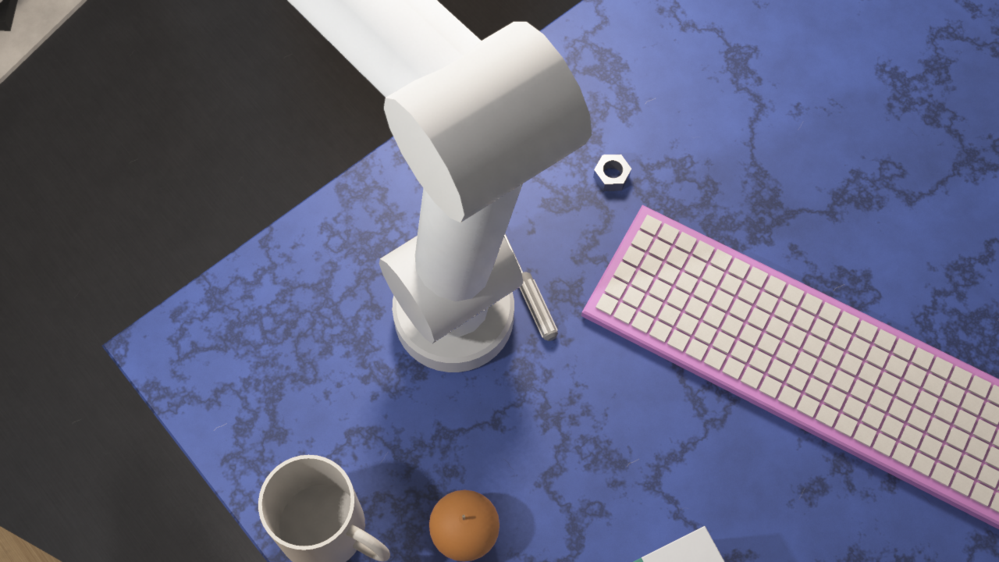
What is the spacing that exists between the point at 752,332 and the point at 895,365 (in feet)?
0.445

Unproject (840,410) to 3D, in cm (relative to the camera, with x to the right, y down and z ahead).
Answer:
(31.6, 12.0, 118.7)

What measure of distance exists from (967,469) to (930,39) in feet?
1.543

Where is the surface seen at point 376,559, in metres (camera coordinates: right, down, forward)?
(-0.107, 0.241, 1.111)

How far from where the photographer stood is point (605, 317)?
48.03 inches

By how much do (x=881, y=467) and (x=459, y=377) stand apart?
1.305 ft

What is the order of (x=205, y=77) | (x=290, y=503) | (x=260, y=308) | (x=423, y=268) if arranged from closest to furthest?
(x=423, y=268) → (x=290, y=503) → (x=260, y=308) → (x=205, y=77)

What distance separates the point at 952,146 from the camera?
1.309 meters

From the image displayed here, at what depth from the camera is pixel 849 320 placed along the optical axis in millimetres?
1217

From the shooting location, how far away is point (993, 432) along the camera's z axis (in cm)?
117.7

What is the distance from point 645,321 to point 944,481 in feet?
1.005

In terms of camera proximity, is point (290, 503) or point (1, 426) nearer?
point (290, 503)

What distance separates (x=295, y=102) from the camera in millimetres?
2214

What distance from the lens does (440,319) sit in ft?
3.588

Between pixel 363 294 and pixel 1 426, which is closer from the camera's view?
pixel 363 294

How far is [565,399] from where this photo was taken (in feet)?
3.948

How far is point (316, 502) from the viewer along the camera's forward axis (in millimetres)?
1160
